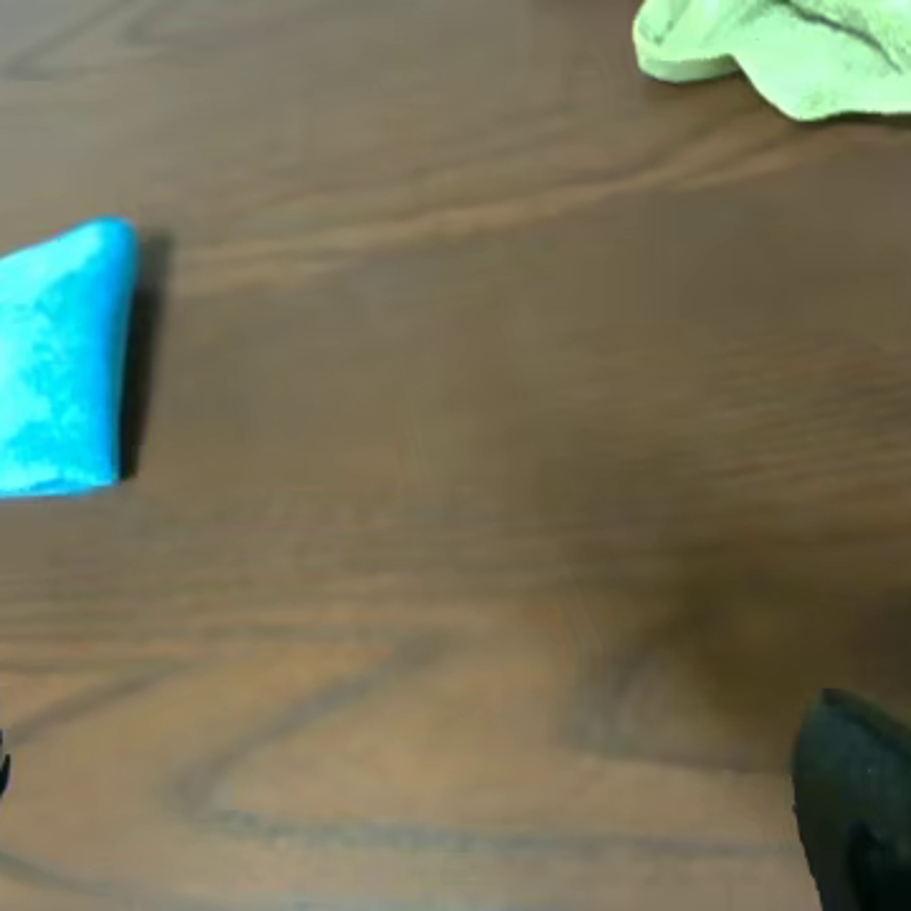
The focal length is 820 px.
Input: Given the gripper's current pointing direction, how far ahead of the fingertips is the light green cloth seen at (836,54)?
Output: Approx. 11.5 in
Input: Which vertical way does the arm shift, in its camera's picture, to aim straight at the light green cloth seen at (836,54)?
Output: Up
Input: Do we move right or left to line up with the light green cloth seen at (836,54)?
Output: Right
